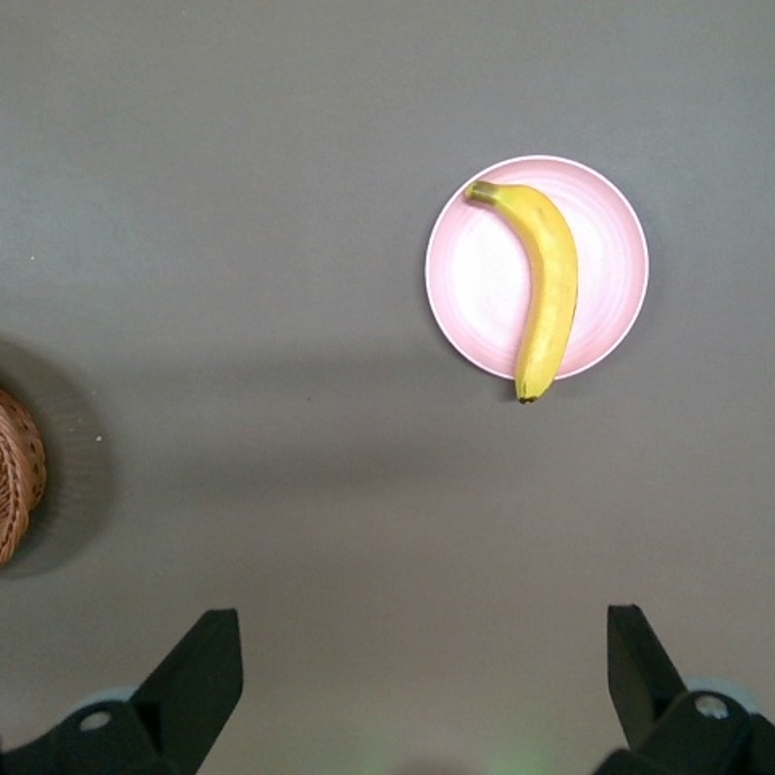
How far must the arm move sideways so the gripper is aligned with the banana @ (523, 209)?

right by 6.4 cm

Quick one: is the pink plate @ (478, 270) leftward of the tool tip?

no

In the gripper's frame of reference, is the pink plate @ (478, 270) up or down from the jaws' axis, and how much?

up by 12.1 cm

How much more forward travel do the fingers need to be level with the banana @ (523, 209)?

38.8 cm

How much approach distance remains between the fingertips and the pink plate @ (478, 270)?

42.2 cm

